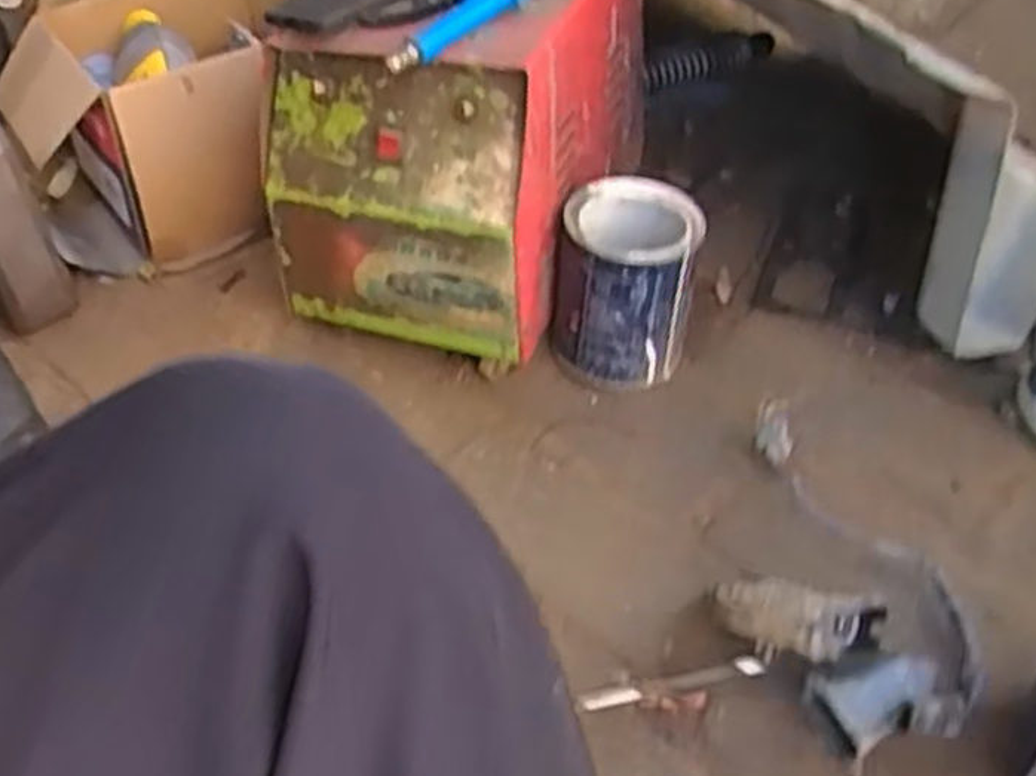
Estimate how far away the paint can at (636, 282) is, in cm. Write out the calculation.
Endpoints: (627, 175), (627, 389)
Physical span ≈ 17.1 cm
Apparent span = 389 − 175 = 214 px
Focal length ≈ 1110 px
Distance from the camera = focal length × physical span ÷ apparent span = 1110 × 17.1 ÷ 214 = 88.7 cm
